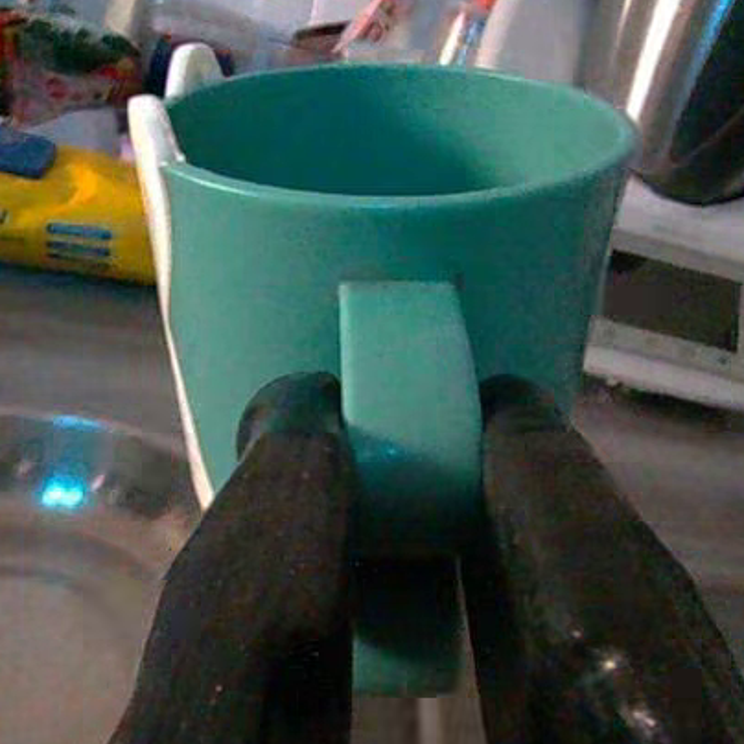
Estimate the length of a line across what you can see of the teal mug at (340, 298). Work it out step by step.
True span ≈ 7.2 cm
Endpoints: (156, 262), (584, 347)
Span in the image = √((584 − 156)² + (347 − 262)²) = 436 px
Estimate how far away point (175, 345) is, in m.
0.130
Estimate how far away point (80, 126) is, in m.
0.562
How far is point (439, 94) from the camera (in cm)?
16.3
